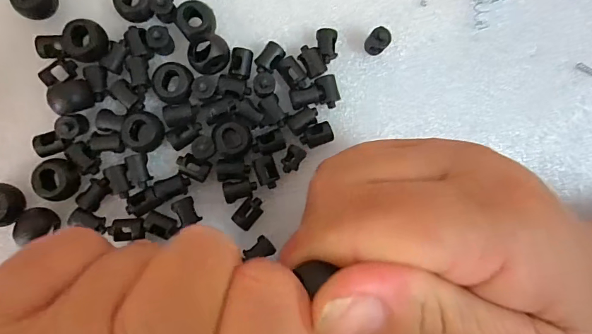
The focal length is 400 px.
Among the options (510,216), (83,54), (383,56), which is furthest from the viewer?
(383,56)

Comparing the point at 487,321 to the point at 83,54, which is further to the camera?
the point at 83,54

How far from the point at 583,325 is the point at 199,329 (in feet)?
0.30

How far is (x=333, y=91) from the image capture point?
0.598 feet

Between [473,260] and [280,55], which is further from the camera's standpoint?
[280,55]

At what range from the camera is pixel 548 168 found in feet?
0.66

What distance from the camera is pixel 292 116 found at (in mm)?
182

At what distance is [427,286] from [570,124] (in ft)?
0.51

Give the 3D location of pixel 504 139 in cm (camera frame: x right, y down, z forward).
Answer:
(10.4, -1.4, 19.9)

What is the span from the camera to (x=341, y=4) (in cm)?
19.1

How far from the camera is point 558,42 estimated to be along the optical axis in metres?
0.20

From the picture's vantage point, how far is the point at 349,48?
0.626ft

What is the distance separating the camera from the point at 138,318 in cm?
8.2

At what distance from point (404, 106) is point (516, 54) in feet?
0.21

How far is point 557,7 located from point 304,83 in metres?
0.13

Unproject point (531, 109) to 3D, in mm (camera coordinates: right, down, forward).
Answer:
(118, -29, 199)

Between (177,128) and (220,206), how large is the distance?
0.133ft

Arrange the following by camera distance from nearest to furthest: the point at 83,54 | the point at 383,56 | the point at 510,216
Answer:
the point at 510,216, the point at 83,54, the point at 383,56

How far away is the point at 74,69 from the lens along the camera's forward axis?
0.17 meters

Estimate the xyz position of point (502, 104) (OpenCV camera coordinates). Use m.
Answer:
(0.102, -0.031, 0.197)

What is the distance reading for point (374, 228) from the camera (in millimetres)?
98

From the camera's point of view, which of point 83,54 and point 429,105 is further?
point 429,105
